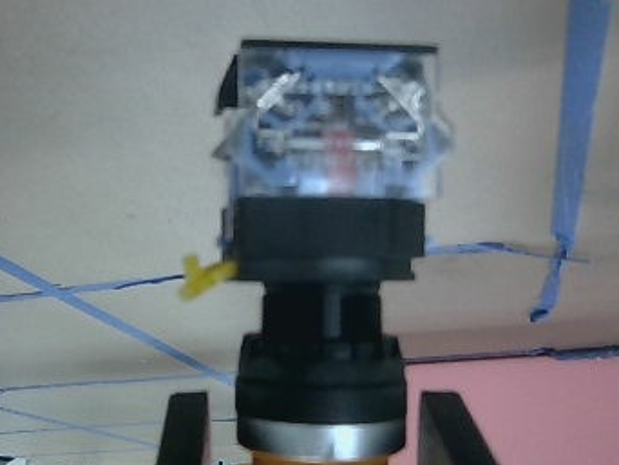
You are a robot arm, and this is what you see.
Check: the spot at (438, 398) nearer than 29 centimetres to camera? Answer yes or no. yes
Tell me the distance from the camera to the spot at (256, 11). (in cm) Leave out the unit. 20
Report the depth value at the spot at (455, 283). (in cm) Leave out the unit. 42
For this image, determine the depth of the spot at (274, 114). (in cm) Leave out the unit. 13
